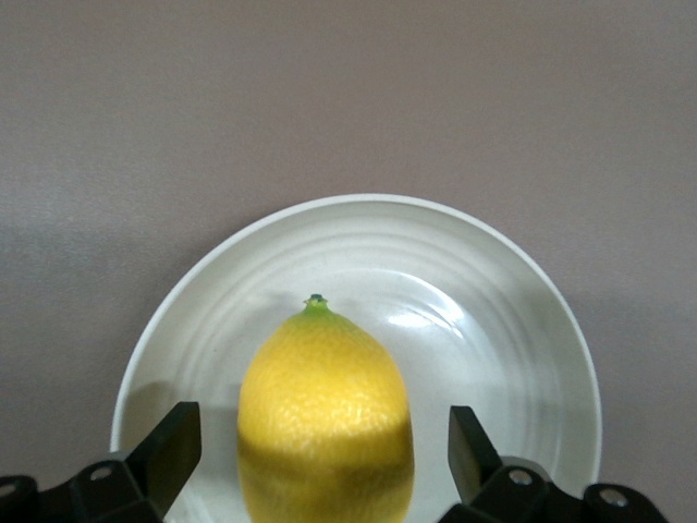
Under 30 cm from the camera, the lemon at pixel <326, 404>? (yes/no)
Answer:
yes
Under 40 cm from the camera, pixel <661, 219>? (yes/no)
Answer:
yes
Under 10 cm from the camera, the plate at pixel <490, 349>? (yes/no)
Answer:
no
Under 40 cm from the camera, pixel <475, 375>? (yes/no)
Answer:
yes
Under 5.8 cm from the camera, pixel <386, 440>? (yes/no)
Answer:
no
Under 10 cm from the camera, pixel <681, 364>? (yes/no)
Answer:
no
